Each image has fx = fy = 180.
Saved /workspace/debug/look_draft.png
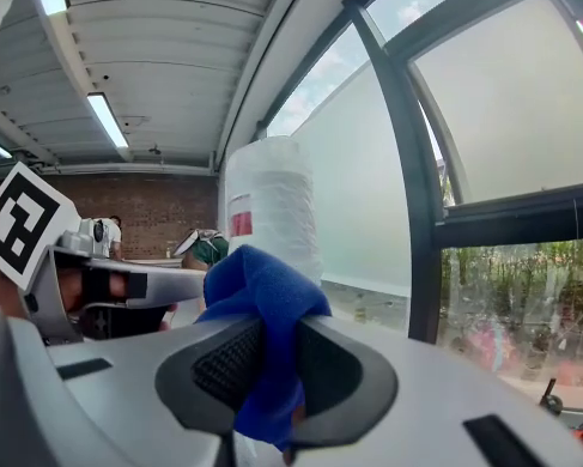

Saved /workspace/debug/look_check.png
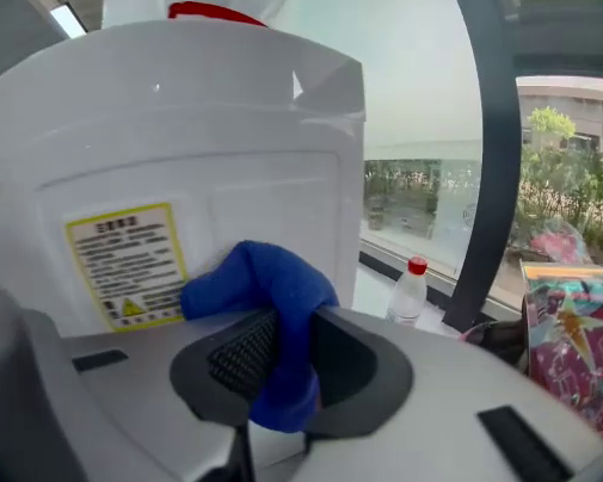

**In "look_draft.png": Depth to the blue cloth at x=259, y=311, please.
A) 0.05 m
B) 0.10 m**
B

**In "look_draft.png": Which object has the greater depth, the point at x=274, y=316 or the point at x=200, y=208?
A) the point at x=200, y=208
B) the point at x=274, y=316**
A

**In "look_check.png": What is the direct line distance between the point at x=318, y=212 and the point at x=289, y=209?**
0.02 m.

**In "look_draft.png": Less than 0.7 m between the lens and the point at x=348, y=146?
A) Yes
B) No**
B

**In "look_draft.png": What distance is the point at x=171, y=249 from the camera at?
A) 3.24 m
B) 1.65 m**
A

